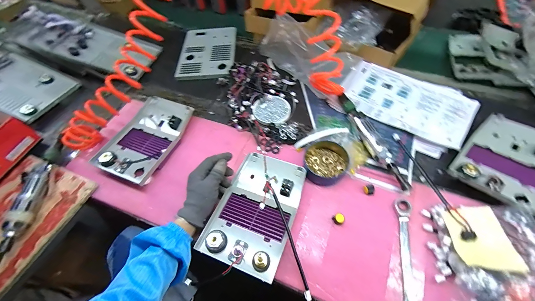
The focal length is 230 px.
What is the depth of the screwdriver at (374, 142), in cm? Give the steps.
Opposite edges: (344, 94), (402, 190)
Actual span across the line of sight ~ 26.4 cm
Apparent span = sqrt((402 - 344)**2 + (190 - 94)**2) = 112 px
Distance from the camera = focal length * actual span / apparent span = 230 * 26.4 / 112 = 54.2 cm
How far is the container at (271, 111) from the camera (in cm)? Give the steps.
Opposite edges: (251, 108), (291, 108)
Actual span across the line of sight ~ 10.7 cm
Apparent span = 291 - 251 = 40 px
Distance from the camera = focal length * actual span / apparent span = 230 * 10.7 / 40 = 61.5 cm
